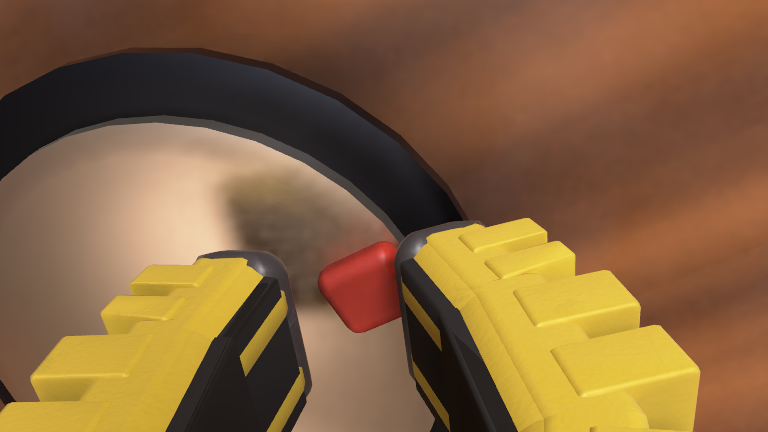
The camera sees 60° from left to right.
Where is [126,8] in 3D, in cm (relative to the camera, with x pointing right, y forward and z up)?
(-5.9, 15.1, 4.7)

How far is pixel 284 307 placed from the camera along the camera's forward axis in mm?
114

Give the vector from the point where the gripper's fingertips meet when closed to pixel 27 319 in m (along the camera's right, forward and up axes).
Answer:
(-0.076, 0.036, -0.001)

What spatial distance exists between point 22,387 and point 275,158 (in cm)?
9.4

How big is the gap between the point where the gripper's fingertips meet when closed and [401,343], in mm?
28

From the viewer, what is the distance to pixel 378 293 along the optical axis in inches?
5.07

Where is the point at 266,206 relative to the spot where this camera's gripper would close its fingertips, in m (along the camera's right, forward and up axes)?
(-0.017, 0.013, 0.024)

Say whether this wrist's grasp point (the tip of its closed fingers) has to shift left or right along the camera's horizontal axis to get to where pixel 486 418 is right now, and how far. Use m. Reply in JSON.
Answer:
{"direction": "right", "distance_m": 0.018}

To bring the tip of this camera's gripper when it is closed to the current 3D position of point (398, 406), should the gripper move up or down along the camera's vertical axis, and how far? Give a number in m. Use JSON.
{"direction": "down", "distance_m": 0.021}

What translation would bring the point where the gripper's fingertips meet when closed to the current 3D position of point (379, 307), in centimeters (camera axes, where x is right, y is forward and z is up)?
(0.5, 1.4, 0.4)

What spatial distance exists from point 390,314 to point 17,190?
8.0cm

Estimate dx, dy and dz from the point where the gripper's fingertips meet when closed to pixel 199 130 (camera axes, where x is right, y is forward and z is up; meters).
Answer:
(-0.029, 0.009, 0.039)

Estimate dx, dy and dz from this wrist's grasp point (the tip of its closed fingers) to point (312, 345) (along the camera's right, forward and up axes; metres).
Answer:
(-0.010, 0.029, -0.006)

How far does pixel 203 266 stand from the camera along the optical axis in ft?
0.366

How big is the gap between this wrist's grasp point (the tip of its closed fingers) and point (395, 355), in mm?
30

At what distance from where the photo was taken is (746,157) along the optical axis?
0.492 feet

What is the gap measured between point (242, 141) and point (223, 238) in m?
0.021

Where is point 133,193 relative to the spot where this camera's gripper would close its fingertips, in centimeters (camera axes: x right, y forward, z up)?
(-4.4, 1.6, 2.7)

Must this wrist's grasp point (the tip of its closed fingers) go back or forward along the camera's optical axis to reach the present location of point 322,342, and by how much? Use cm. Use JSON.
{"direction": "forward", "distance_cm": 2.8}

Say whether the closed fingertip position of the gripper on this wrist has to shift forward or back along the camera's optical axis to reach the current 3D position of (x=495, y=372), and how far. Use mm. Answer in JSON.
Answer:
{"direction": "back", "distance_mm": 32}
